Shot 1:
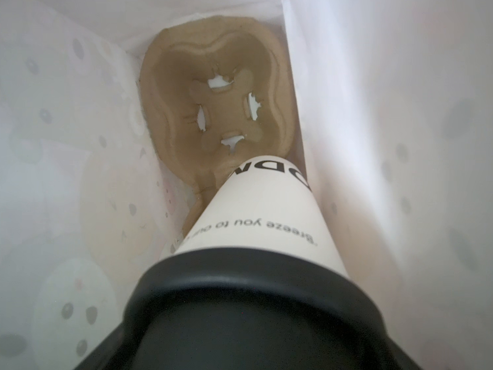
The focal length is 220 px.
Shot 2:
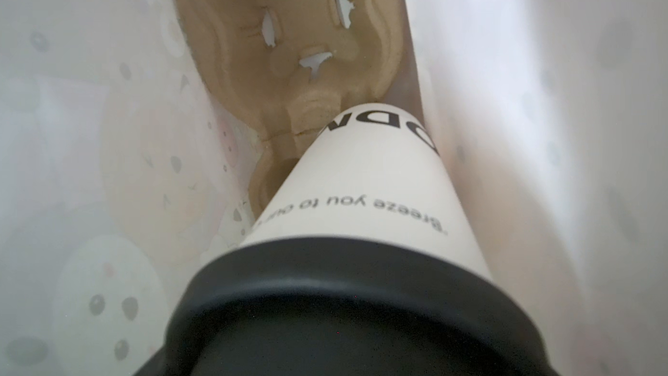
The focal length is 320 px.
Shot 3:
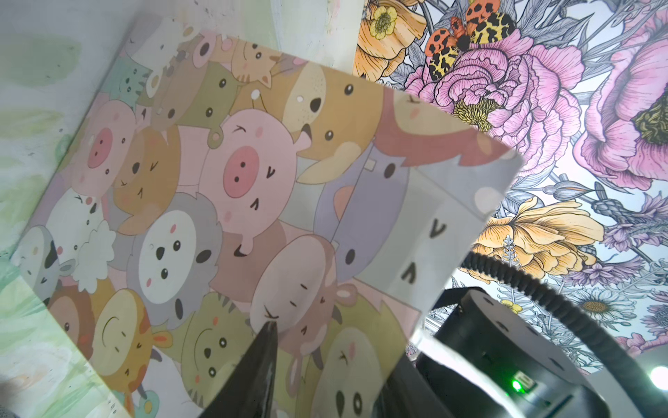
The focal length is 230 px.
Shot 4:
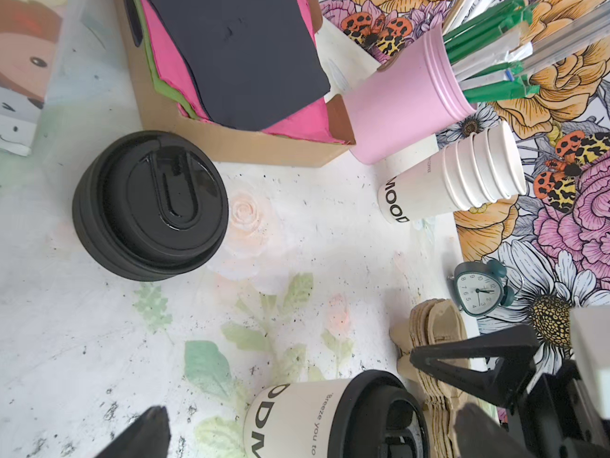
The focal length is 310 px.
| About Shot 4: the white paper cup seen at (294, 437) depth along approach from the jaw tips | 6.5 cm |
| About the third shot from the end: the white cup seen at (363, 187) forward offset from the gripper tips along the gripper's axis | 0.9 cm |
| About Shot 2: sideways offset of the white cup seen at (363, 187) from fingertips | Right: 0.4 cm |
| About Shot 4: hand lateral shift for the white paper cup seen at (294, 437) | Left: 1.4 cm |
